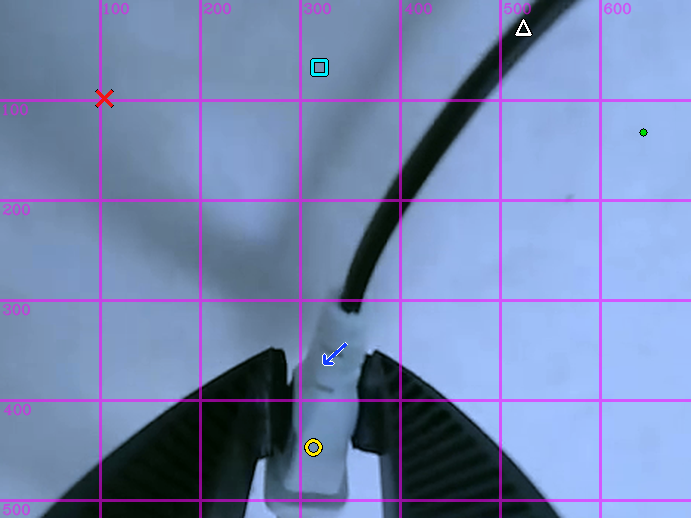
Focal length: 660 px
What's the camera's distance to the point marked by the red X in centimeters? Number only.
10.0
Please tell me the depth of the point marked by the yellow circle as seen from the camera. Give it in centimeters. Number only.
12.2
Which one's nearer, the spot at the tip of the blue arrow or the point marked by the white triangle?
point marked by the white triangle
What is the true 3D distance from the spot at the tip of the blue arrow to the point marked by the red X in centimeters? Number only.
5.6
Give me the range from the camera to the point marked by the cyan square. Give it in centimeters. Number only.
9.3
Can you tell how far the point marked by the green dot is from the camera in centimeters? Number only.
9.5
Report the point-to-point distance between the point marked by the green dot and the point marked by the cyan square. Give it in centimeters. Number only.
4.6
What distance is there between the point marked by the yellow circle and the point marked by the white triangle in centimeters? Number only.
7.9
